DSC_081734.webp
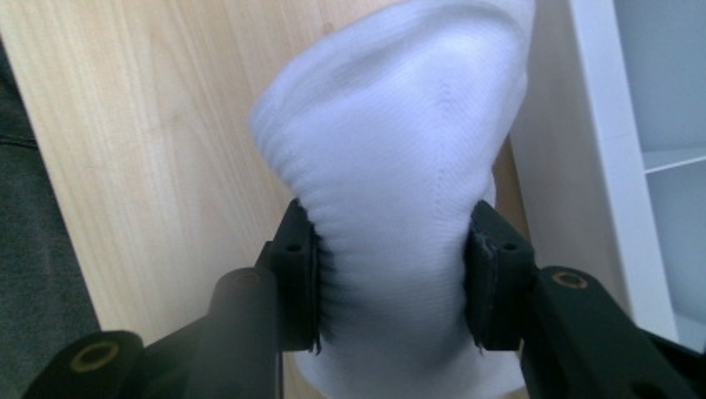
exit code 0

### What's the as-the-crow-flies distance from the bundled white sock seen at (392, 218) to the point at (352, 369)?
about 0.042 meters

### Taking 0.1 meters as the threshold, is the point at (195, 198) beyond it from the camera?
yes

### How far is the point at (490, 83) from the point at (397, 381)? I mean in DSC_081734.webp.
about 0.075 meters

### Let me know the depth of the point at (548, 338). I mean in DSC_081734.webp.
about 0.062 meters

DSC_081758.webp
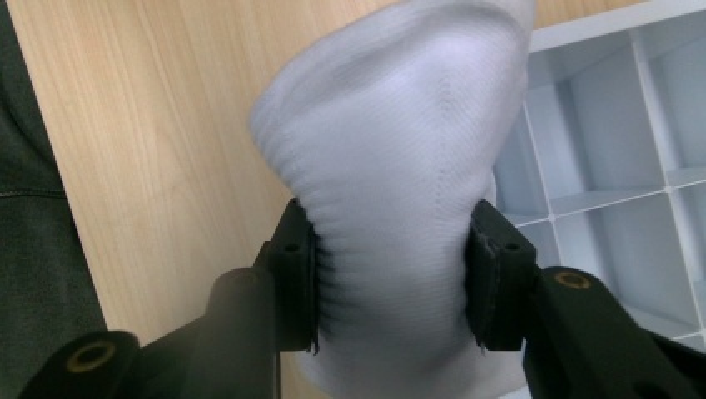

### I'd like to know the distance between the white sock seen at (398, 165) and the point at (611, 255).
about 0.218 meters

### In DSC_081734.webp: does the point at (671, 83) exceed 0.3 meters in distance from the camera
no

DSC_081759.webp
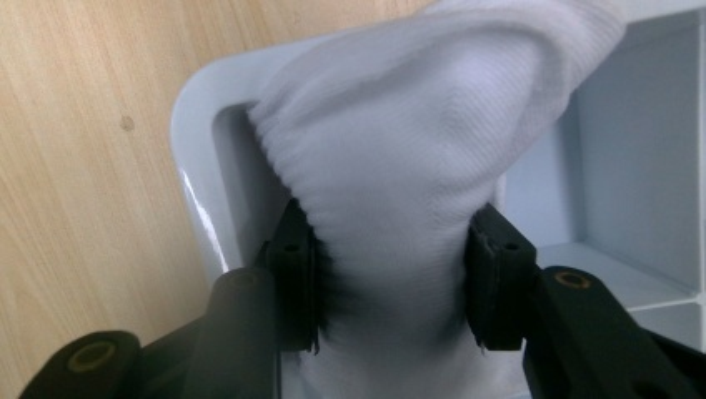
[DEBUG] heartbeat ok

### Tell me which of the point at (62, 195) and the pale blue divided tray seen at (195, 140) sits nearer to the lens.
the pale blue divided tray seen at (195, 140)

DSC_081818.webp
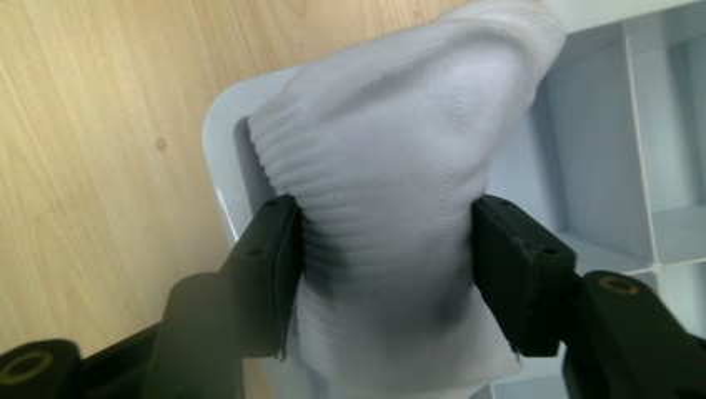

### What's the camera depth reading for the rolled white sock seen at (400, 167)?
about 0.083 meters

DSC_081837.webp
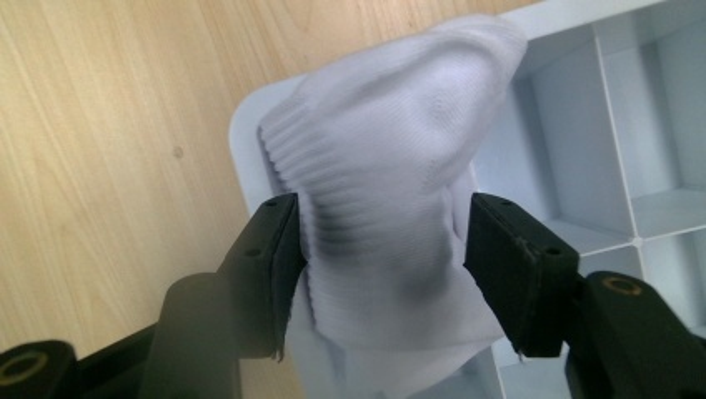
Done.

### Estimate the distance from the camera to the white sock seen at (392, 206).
about 0.088 meters

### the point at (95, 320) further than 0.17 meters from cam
yes

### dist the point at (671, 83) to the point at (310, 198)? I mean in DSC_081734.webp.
about 0.179 meters

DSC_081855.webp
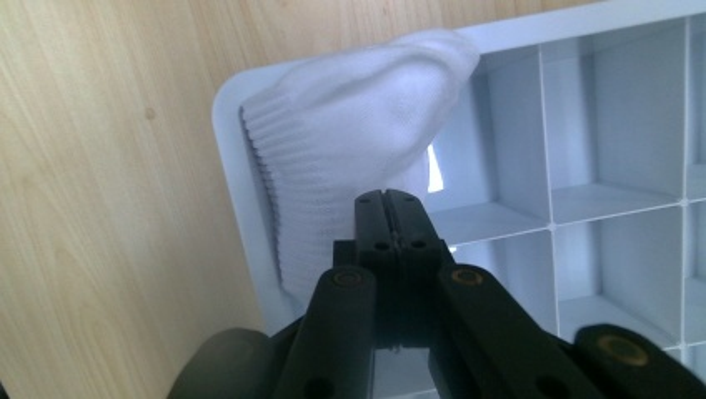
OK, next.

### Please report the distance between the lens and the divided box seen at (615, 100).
about 0.189 meters

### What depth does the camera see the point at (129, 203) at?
about 0.208 meters

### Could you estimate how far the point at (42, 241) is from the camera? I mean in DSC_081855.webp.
about 0.211 meters

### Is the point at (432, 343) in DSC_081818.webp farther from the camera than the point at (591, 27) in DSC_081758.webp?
no

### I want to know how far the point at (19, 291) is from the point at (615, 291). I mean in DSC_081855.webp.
about 0.359 meters

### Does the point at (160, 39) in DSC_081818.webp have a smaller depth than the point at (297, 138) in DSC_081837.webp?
no

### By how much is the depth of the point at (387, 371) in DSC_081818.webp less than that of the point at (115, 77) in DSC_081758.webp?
0.137 meters

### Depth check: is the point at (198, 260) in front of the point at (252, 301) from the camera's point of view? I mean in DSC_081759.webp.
no

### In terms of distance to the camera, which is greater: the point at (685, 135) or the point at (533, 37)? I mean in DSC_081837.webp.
the point at (685, 135)

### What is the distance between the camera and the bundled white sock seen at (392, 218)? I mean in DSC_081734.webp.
about 0.084 meters

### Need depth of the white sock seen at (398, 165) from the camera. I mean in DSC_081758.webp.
about 0.080 meters

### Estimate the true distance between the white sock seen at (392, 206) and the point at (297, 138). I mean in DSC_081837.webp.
about 0.028 meters

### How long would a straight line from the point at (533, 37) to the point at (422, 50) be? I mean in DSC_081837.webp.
about 0.048 meters

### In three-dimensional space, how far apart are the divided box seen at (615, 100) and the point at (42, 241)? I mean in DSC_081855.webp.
about 0.331 meters

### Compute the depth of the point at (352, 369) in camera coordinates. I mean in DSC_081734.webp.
about 0.093 meters

